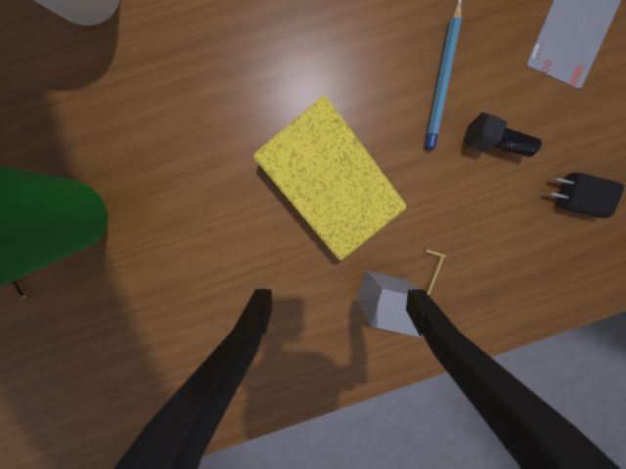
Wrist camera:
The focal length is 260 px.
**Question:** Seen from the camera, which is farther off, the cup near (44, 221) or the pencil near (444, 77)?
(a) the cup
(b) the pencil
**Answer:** (b)

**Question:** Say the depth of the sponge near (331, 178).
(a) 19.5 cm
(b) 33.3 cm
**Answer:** (a)

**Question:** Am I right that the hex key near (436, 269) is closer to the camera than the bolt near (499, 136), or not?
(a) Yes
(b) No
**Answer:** (b)

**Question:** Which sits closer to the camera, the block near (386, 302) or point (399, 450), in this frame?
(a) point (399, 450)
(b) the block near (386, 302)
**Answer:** (b)

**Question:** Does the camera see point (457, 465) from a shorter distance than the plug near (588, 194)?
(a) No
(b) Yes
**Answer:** (a)

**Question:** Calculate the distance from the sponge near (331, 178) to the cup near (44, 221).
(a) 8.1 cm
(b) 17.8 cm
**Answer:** (b)

